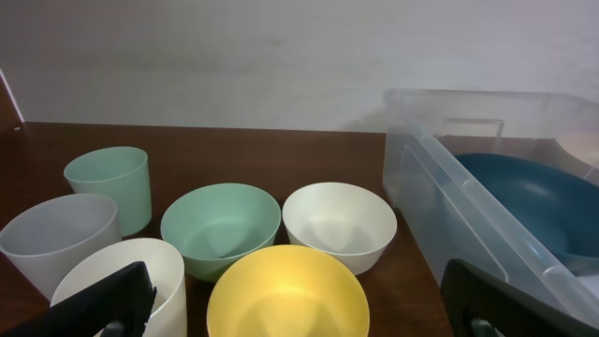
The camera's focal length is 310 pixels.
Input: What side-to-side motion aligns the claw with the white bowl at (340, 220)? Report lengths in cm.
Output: 5.0 cm right.
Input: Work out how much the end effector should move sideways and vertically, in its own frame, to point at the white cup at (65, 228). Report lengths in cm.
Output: 21.4 cm left, 9.7 cm down.
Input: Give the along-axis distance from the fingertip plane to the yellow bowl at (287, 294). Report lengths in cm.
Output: Roughly 13.2 cm.
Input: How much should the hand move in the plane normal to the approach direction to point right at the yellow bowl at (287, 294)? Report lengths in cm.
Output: 1.1 cm left, 15.7 cm down.
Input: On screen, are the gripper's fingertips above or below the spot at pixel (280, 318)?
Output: Above.
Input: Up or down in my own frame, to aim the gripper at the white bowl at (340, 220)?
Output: Down.
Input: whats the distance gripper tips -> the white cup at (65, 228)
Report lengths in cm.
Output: Roughly 27.9 cm.
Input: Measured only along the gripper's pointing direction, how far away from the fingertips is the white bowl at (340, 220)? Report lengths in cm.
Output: Roughly 24.1 cm.
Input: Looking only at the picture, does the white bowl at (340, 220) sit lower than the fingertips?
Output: No.
